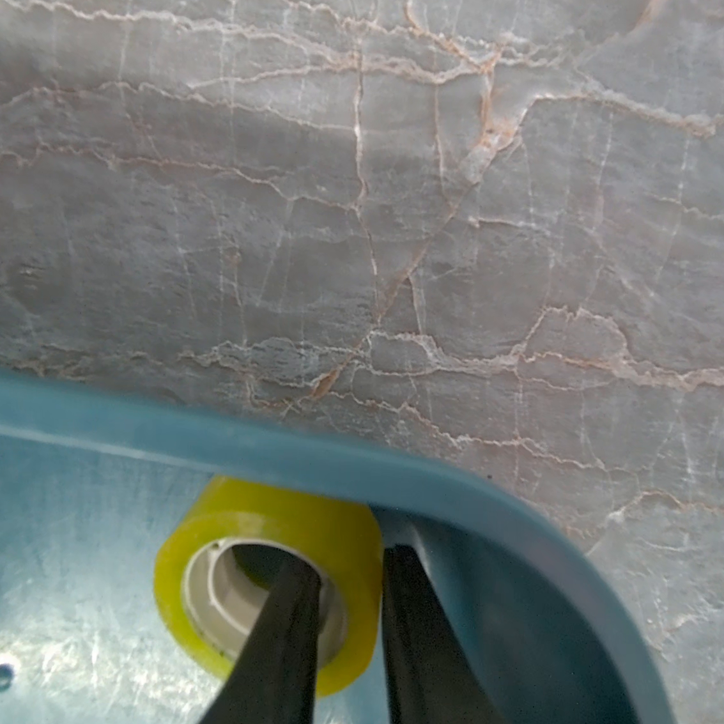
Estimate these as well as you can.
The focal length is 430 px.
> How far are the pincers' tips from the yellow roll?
31 millimeters
